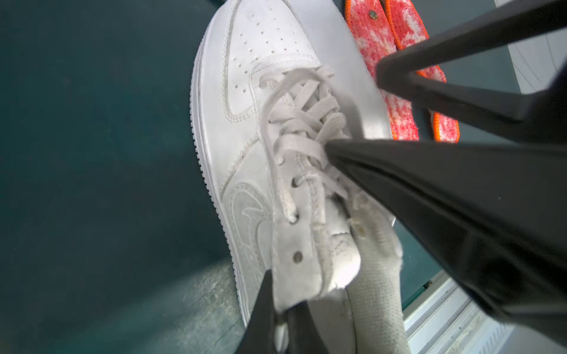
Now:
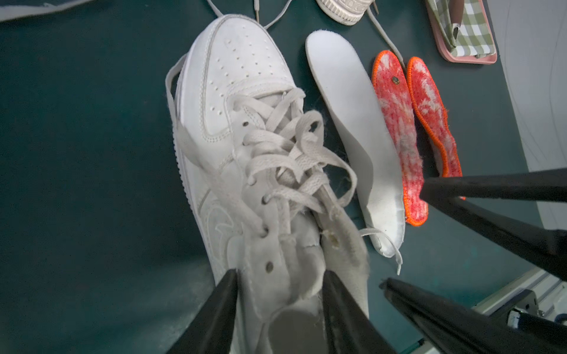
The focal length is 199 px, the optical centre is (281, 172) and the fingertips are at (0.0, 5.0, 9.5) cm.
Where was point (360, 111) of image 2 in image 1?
[338, 54]
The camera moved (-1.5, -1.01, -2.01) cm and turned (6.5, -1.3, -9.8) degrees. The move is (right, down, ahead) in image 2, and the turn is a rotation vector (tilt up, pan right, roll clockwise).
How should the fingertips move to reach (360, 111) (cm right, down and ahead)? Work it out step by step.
Match in image 1: (338, 54)
Lens distortion: small, but non-square pixels can throw off triangulation
Depth: about 22.2 cm
Right of the camera: about 8.8 cm
Down from the camera: about -6.4 cm
From the fingertips = (right, down, depth) - fingertips = (8.8, -6.4, 22.2) - (0.0, 5.0, 9.5) = (8.8, -11.4, 12.7) cm
Would the fingertips close on that exact spot? no
